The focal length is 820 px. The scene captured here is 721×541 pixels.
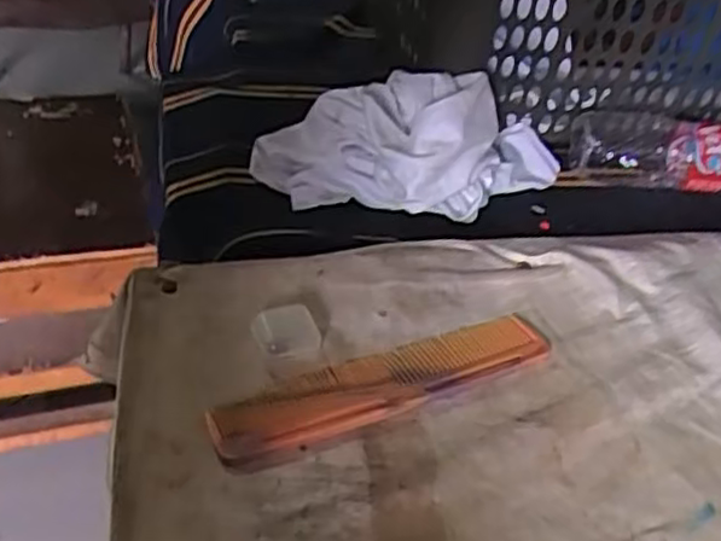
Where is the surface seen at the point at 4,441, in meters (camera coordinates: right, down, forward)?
(-0.592, 0.284, 1.376)

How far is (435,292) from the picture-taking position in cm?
51.3

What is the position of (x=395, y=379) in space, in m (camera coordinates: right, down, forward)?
(0.020, 0.061, 0.453)

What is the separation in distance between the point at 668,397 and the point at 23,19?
221.3cm

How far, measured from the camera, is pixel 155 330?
467 mm

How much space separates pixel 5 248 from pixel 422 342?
3.184 feet

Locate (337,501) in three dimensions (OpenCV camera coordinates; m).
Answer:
(-0.011, 0.110, 0.390)

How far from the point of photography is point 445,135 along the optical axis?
1.980 ft

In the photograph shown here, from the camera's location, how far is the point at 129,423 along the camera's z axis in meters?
0.417

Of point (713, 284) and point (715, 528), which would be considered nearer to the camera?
point (715, 528)

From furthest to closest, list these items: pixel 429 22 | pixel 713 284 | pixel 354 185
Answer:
pixel 429 22 → pixel 354 185 → pixel 713 284

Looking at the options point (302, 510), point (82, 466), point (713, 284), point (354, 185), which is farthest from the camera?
point (82, 466)

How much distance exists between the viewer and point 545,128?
71.3 cm

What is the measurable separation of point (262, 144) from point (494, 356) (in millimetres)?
286

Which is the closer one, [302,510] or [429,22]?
[302,510]

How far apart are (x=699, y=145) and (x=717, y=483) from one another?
1.093ft

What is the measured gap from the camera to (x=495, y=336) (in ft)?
1.603

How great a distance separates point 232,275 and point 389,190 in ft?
0.556

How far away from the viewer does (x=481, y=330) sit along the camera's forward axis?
496mm

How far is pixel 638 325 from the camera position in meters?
0.513

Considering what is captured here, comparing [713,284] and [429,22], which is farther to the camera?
[429,22]

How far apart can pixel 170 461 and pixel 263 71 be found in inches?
18.80

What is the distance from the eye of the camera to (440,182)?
605 millimetres
